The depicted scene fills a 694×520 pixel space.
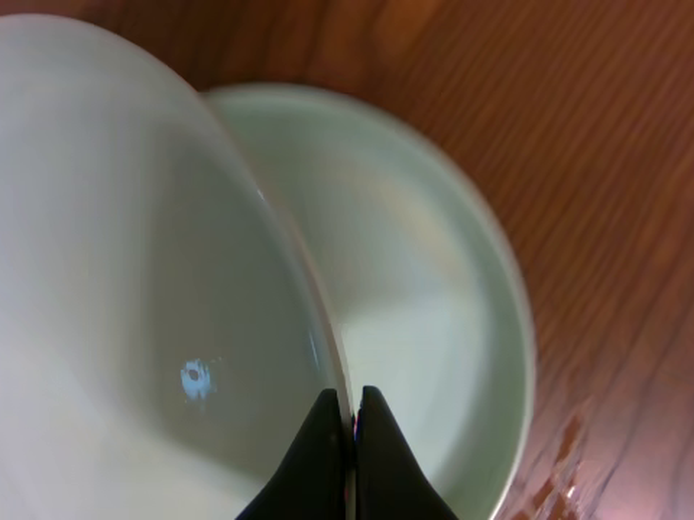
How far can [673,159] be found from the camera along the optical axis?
0.16 meters

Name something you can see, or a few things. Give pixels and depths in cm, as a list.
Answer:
- plate (75, 275): 14.1 cm

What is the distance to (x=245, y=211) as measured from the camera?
12.1 cm

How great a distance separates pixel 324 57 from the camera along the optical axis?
7.30 inches

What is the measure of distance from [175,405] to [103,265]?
0.05 meters

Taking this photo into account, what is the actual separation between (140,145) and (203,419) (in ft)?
0.26

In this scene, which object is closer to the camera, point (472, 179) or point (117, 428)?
point (117, 428)

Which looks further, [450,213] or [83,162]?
[450,213]

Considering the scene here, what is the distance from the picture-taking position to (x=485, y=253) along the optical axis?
0.17 m

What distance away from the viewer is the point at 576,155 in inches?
6.64

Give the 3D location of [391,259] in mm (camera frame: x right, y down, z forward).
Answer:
(16, 0, 174)

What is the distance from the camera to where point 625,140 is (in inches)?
6.54

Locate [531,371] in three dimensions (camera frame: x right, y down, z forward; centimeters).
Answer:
(6.5, 3.9, 16.5)

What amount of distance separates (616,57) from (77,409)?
0.721 ft

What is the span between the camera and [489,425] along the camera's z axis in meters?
0.17

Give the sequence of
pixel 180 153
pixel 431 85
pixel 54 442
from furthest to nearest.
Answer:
pixel 431 85 → pixel 54 442 → pixel 180 153

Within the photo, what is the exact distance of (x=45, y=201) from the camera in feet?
0.45

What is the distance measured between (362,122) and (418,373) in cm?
9.4
